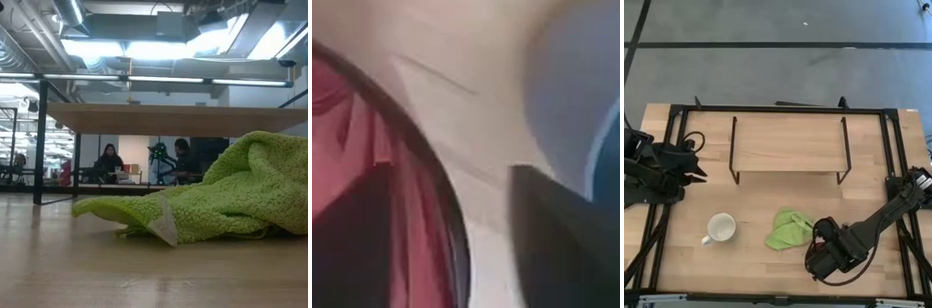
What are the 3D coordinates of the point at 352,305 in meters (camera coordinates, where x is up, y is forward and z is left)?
(-0.015, 0.061, 0.012)

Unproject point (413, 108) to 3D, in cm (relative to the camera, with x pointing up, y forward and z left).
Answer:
(2.0, 25.3, 2.3)

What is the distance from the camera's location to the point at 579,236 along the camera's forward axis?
0.078 m

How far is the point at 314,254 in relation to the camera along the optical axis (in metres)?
0.068

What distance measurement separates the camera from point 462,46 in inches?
9.66

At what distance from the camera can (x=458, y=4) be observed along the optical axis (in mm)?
238

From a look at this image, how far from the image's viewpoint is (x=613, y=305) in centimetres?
7.0

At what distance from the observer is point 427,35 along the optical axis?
0.241m

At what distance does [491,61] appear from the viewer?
0.821ft

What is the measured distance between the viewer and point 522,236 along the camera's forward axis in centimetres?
9.8

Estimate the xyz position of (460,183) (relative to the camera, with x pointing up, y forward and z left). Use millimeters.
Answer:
(-12, 272, 3)

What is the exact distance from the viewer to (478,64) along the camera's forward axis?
0.250 meters
